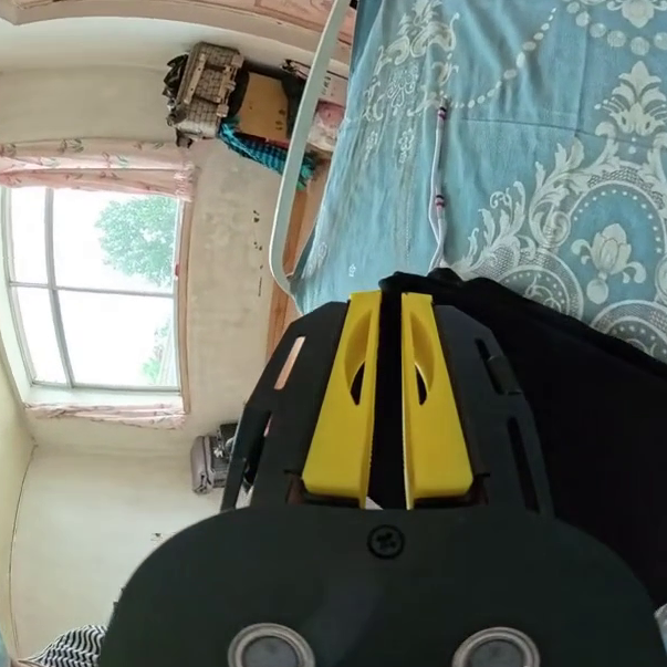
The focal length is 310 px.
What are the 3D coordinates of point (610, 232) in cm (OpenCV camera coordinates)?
(27.1, -9.6, 21.6)

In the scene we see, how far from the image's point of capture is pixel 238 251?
3855 mm

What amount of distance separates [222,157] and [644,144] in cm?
389.8

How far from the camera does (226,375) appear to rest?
4.70 meters

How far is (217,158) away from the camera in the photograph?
3.17m

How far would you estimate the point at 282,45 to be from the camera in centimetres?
168.0

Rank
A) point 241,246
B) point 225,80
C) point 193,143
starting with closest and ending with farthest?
point 225,80 < point 193,143 < point 241,246

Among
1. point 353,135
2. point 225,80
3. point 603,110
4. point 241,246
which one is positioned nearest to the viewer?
point 603,110

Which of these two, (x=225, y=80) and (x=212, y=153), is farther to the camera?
(x=212, y=153)

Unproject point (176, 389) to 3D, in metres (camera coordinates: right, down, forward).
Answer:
(-2.563, 0.931, 4.772)

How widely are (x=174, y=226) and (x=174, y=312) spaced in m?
1.18

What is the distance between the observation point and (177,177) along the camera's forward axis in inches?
120.36

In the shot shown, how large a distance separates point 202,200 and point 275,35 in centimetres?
217.5

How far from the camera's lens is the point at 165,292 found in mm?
4001

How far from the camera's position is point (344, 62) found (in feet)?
5.91

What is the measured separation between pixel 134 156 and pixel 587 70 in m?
3.90

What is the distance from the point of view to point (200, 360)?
4.46 m

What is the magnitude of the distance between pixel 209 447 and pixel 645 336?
5.64m

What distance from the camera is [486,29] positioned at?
0.31 m

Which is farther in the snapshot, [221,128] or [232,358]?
[232,358]

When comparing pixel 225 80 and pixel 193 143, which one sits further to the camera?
pixel 193 143

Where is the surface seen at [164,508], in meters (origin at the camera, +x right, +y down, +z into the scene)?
(-2.911, 2.906, 4.452)

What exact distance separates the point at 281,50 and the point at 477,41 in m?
2.29
